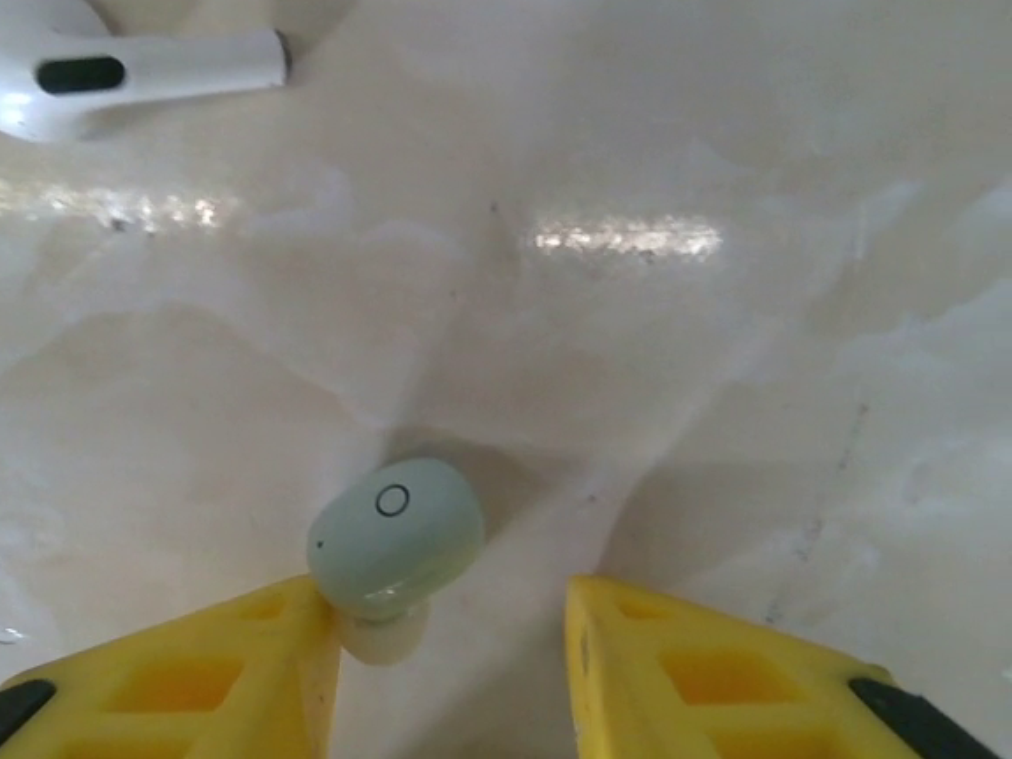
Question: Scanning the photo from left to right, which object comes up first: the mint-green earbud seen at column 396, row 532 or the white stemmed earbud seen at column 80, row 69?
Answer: The white stemmed earbud

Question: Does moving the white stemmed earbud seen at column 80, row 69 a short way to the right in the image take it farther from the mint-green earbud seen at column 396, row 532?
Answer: No

